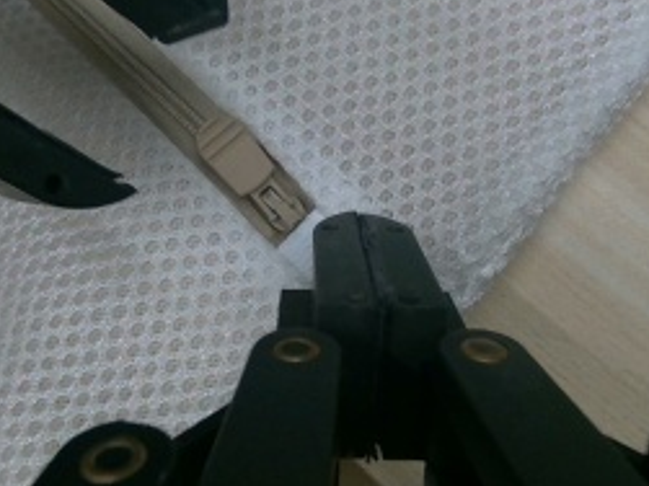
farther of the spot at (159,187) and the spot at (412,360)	spot at (159,187)
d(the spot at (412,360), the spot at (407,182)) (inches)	2.1
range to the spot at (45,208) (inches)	4.9
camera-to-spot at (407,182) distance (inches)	4.4
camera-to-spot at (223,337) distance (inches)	4.2
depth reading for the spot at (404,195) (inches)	4.4
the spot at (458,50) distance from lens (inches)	4.7
